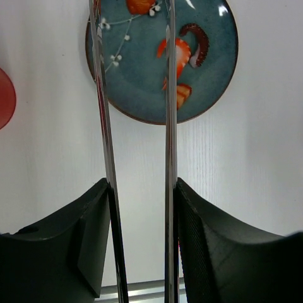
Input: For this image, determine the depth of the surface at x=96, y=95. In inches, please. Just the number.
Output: 13.9
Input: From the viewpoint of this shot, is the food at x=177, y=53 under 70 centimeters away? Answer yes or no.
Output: yes
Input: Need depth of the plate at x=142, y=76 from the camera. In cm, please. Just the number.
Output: 35.2
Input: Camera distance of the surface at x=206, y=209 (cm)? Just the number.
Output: 9.6
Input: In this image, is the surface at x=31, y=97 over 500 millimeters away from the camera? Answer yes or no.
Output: no
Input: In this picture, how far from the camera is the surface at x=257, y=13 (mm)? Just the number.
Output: 372
